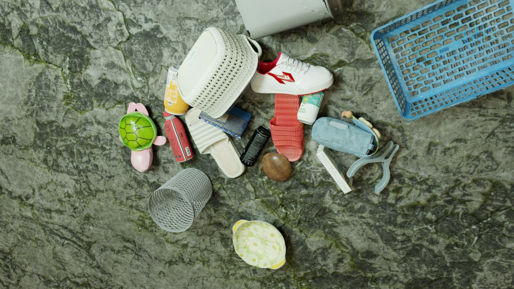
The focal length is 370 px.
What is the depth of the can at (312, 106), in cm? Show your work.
Edges: (320, 91), (308, 124)
Physical size across the view ≈ 10.0 cm
Apparent size = √((320 - 308)² + (124 - 91)²) = 35 px
Depth = focal length × physical size / apparent size = 370 × 10.0 / 35 = 105.7 cm
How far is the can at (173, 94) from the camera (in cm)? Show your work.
Edges: (169, 67), (181, 115)
Physical size across the view ≈ 15.6 cm
Apparent size = √((181 - 169)² + (115 - 67)²) = 49 px
Depth = focal length × physical size / apparent size = 370 × 15.6 / 49 = 117.8 cm
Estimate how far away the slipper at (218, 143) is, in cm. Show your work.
Edges: (184, 116), (244, 171)
Physical size across the view ≈ 26.5 cm
Apparent size = √((244 - 184)² + (171 - 116)²) = 81 px
Depth = focal length × physical size / apparent size = 370 × 26.5 / 81 = 121.0 cm
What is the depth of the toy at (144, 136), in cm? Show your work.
Edges: (130, 102), (143, 171)
Physical size across the view ≈ 24.1 cm
Apparent size = √((143 - 130)² + (171 - 102)²) = 70 px
Depth = focal length × physical size / apparent size = 370 × 24.1 / 70 = 127.4 cm
